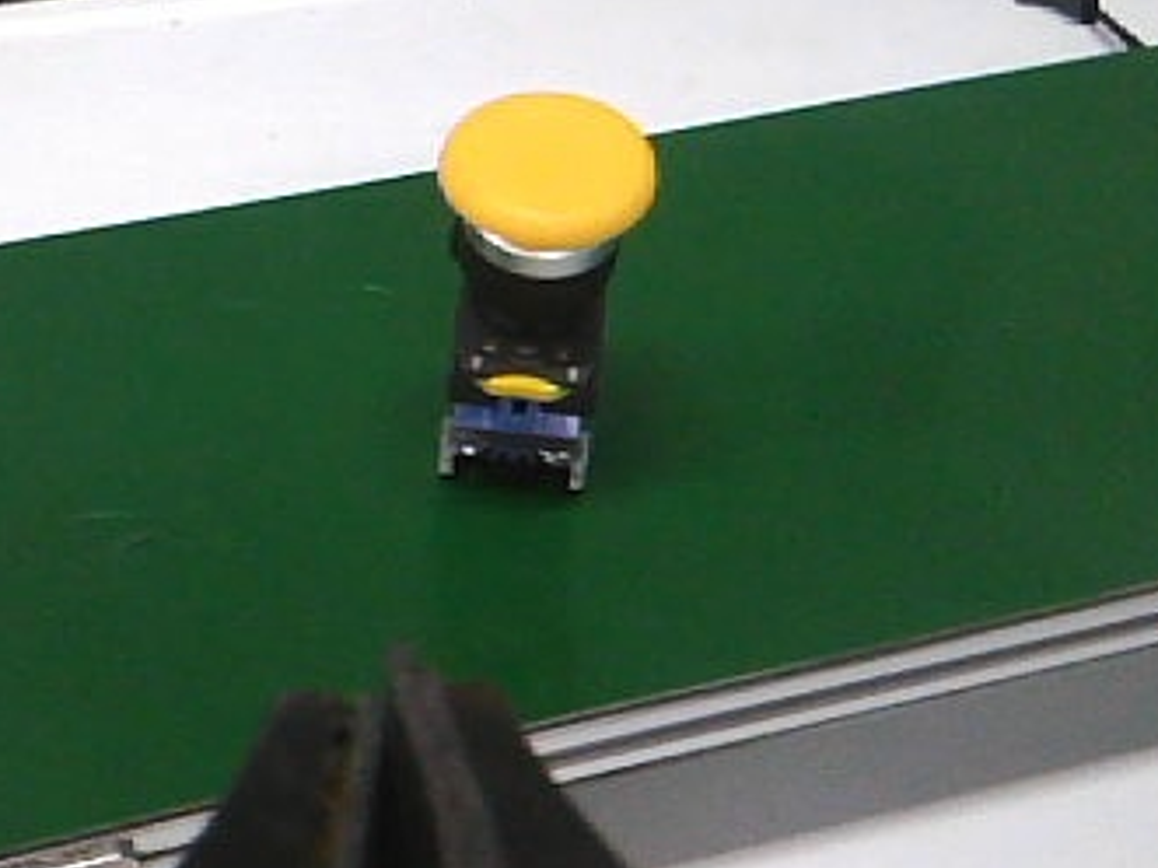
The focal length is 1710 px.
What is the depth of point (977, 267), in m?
0.388
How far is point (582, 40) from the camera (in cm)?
54.9
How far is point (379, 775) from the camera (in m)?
0.116
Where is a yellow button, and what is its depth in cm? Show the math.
Pixel: (554, 173)
Endpoints: (439, 171), (655, 171)
Size in the image = 655 - 439 = 216 px
Actual size: about 3.6 cm
Distance = focal length * actual size / size in the image = 1710 * 3.6 / 216 = 28.5 cm
